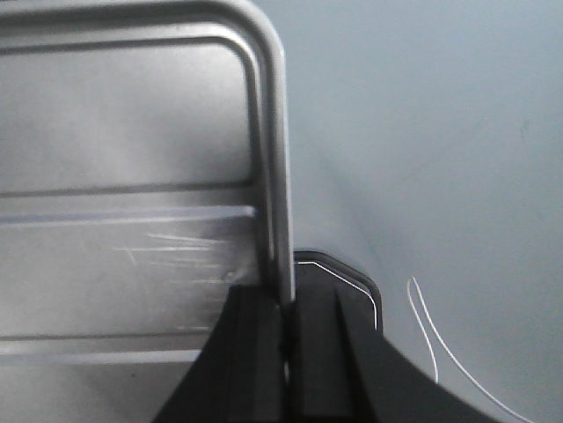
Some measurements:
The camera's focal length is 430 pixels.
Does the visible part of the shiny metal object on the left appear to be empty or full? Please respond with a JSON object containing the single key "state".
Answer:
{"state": "empty"}
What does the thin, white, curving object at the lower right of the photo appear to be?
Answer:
A cord or cable
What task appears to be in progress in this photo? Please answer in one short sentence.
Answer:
The gripper appears to be grasping, or about to grasp, the rim of a metal tray.
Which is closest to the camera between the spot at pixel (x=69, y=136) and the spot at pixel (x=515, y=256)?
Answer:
Of the spot at pixel (x=515, y=256) and the spot at pixel (x=69, y=136), the one nearer the lens is the spot at pixel (x=69, y=136).
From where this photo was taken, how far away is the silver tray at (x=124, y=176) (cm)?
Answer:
The range from the camera to the silver tray at (x=124, y=176) is 11.6cm.
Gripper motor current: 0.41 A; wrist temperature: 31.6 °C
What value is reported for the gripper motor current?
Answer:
0.41 A
